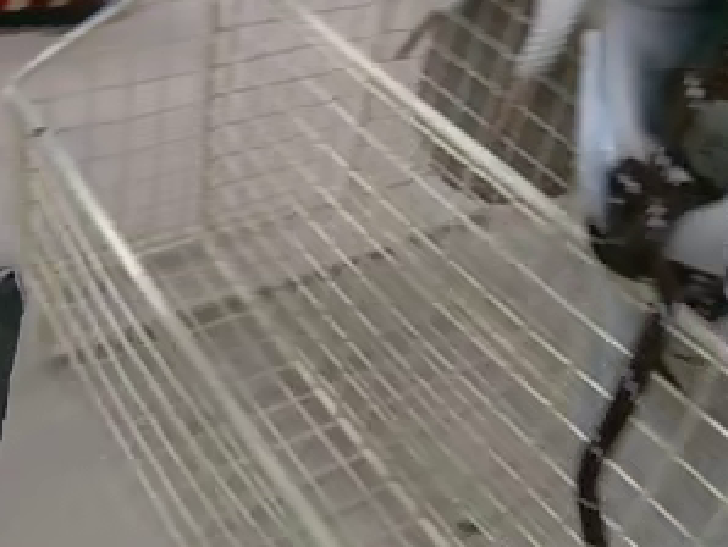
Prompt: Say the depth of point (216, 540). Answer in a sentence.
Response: From where the picture was taken, point (216, 540) is about 28.1cm away.

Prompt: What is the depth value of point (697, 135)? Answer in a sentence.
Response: Point (697, 135) is at a depth of 15.8cm.

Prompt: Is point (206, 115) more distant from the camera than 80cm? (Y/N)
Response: N

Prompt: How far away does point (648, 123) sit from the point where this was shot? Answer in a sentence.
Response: Relative to the camera, point (648, 123) sits at a depth of 16.8cm.

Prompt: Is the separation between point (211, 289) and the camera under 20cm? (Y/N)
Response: N

